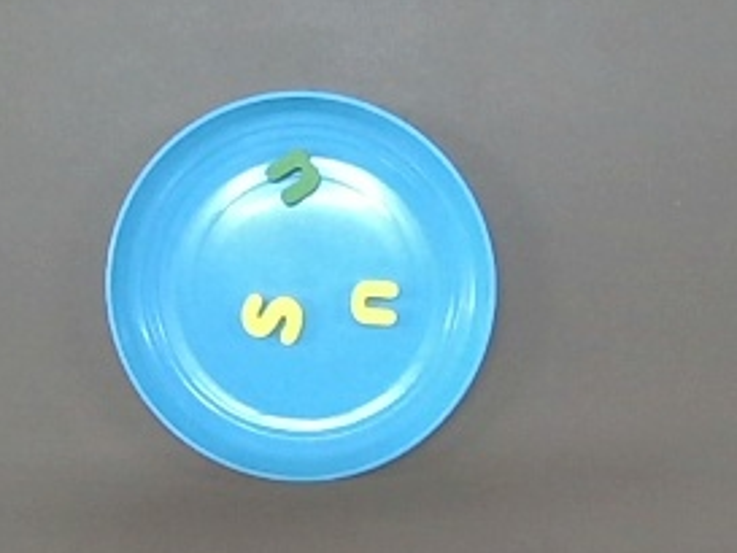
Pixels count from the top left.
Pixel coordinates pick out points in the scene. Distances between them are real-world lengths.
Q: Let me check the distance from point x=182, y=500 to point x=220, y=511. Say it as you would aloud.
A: Twenty-one millimetres
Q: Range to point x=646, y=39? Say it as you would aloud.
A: Five hundred fifty-four millimetres
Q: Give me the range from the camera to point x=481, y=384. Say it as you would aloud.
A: Five hundred fifty-nine millimetres
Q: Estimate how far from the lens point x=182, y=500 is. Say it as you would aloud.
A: Five hundred sixty millimetres
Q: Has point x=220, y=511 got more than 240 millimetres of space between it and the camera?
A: Yes
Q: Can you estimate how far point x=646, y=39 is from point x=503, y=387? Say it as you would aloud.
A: One hundred ninety-five millimetres
